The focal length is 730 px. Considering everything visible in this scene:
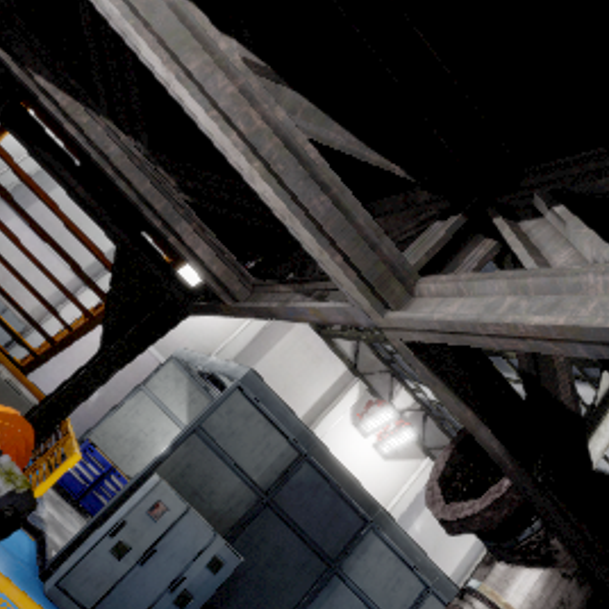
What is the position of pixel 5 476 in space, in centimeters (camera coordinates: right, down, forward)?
(-88, 50, 266)

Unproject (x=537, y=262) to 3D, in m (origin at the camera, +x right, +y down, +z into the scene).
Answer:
(0.63, -0.11, 1.90)

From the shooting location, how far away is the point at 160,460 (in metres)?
14.4

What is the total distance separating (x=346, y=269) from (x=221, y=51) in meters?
0.80

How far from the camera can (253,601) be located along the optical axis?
589 inches

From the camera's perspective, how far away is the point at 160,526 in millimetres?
13767

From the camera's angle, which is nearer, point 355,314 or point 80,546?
point 355,314

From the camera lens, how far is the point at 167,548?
13805 millimetres

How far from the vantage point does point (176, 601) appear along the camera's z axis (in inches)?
545

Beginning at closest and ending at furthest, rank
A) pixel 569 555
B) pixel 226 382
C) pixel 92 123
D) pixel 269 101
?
pixel 269 101
pixel 569 555
pixel 92 123
pixel 226 382

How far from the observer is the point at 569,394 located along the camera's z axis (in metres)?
2.73

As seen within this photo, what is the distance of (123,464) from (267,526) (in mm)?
7844

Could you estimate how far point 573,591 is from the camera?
2.89 metres

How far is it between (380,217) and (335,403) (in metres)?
22.2

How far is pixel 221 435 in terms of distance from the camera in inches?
580

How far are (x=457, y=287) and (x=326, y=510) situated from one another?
13.7 meters

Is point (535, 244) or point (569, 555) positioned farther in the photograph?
point (569, 555)

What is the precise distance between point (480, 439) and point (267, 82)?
1.45 meters

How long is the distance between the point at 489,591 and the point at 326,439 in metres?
22.8

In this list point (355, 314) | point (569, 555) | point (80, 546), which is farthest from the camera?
point (80, 546)

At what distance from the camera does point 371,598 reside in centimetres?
1567

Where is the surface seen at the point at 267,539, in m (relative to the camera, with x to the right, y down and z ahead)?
(-0.48, 4.24, 15.01)
